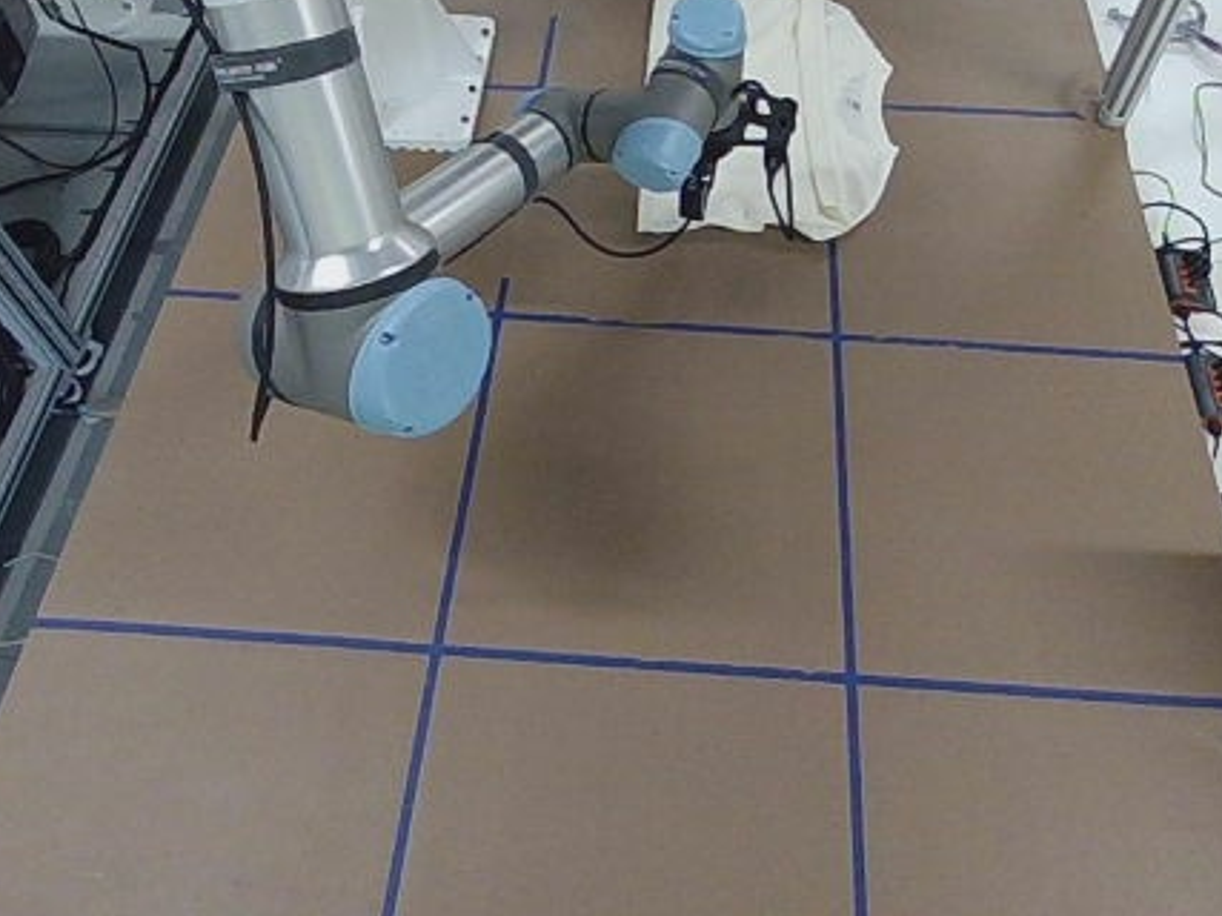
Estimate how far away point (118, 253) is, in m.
2.27
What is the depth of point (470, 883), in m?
0.91
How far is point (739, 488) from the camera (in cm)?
111.8
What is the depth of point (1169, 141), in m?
1.56
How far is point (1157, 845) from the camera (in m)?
0.92
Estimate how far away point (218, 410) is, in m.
1.15
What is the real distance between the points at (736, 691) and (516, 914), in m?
0.27
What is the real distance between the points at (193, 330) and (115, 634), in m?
0.36
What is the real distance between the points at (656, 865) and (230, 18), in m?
0.75
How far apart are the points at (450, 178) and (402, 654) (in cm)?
45.5
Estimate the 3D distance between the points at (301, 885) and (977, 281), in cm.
96.4
